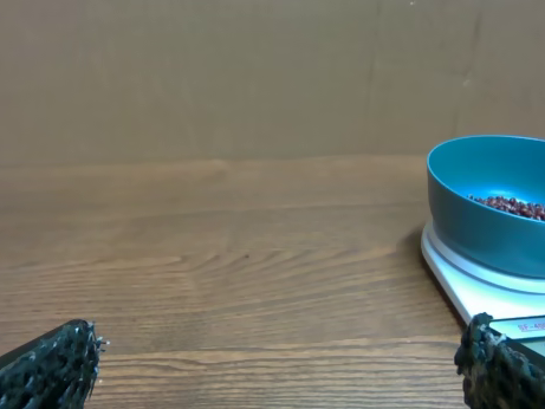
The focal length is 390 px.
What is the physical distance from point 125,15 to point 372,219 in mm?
418

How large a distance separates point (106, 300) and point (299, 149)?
374 millimetres

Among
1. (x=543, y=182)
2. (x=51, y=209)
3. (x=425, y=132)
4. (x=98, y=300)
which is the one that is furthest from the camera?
(x=425, y=132)

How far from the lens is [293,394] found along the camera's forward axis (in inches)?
10.29

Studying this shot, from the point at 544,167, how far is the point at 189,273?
0.366m

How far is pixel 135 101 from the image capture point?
1.875 feet

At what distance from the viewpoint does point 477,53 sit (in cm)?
54.9

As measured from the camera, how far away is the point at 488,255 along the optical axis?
11.51 inches

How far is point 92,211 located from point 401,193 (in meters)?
0.397

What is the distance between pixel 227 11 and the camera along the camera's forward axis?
515 millimetres

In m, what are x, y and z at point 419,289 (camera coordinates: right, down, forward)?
(0.134, 0.077, 0.346)

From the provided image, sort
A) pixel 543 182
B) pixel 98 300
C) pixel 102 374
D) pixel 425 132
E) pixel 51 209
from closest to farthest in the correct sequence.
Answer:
pixel 102 374, pixel 98 300, pixel 543 182, pixel 51 209, pixel 425 132

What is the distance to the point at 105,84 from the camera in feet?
1.831

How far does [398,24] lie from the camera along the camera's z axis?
0.527 metres

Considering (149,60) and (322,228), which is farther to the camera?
(149,60)

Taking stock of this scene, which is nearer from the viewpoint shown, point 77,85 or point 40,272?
point 40,272

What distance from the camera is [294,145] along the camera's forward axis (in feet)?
2.009

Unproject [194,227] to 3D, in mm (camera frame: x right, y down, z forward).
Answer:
(-90, 27, 447)

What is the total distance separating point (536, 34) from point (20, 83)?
74.1 cm

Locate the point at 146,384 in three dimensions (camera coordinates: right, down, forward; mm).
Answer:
(-89, 127, 272)

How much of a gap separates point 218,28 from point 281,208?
0.264 m

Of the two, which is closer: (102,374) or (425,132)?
(102,374)

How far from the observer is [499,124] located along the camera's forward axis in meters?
0.602
